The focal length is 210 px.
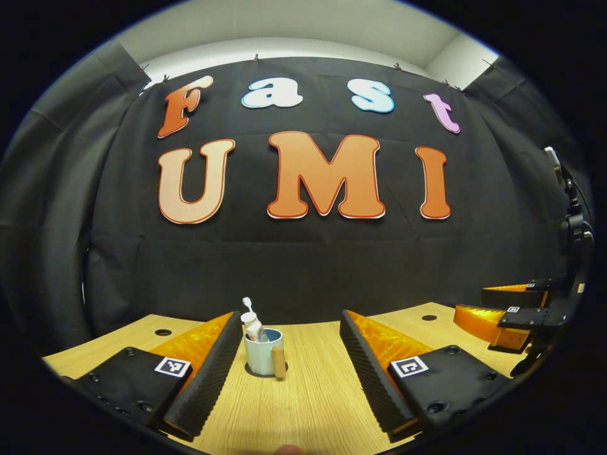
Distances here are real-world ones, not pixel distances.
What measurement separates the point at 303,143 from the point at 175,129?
558mm

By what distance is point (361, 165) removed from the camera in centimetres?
67.4

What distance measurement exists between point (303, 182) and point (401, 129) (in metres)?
0.56

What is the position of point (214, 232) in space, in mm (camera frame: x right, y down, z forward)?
(-283, 19, 600)

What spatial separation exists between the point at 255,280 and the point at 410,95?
126.1cm

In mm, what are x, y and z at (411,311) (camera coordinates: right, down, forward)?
(450, 389, 680)

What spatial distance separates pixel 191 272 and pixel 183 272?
0.03 metres

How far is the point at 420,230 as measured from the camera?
719 millimetres

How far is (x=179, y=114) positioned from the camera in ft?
2.08

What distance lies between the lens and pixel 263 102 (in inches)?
26.32

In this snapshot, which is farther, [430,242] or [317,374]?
[430,242]

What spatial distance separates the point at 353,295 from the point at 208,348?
2.173 ft

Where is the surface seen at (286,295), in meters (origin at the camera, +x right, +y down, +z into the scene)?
(-0.054, 0.256, 0.635)

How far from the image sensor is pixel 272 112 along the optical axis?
660 mm

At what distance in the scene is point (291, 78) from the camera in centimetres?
68.0

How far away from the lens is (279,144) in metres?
0.63

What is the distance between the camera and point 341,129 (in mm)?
695

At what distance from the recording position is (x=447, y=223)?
0.75 metres

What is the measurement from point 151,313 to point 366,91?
1.45 metres

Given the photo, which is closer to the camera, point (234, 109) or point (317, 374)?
point (317, 374)

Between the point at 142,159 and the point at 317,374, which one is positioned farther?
the point at 142,159
